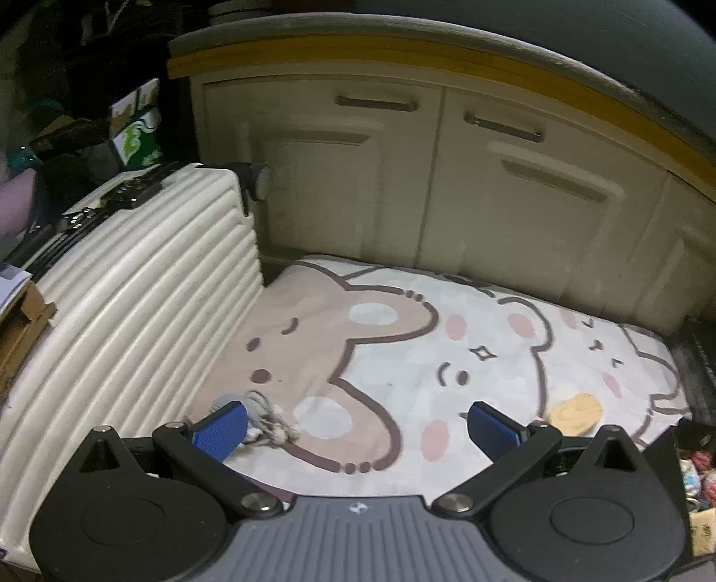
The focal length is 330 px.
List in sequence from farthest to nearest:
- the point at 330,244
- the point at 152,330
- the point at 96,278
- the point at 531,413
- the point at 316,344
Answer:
the point at 330,244, the point at 316,344, the point at 531,413, the point at 152,330, the point at 96,278

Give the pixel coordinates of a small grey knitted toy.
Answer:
(255, 414)

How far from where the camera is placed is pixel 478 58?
0.286m

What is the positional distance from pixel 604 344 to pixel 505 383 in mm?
225

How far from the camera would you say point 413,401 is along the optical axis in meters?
0.355

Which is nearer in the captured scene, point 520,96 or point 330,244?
point 520,96

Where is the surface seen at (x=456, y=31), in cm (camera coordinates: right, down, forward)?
(11.8, -31.2, 26.6)

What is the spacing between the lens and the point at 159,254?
273 mm

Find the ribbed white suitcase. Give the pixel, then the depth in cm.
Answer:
(134, 304), 25.5 cm

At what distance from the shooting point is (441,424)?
13.07 inches

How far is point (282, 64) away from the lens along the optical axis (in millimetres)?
357

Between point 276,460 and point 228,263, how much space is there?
0.243 m

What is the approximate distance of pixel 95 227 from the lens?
26.8cm

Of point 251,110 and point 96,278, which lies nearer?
point 96,278

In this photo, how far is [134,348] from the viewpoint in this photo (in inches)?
10.26

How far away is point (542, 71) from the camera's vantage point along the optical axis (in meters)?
0.267

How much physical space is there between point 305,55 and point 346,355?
389mm

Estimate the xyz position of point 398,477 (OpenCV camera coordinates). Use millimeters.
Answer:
(45, 157, 287)

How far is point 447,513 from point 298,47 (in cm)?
46.9
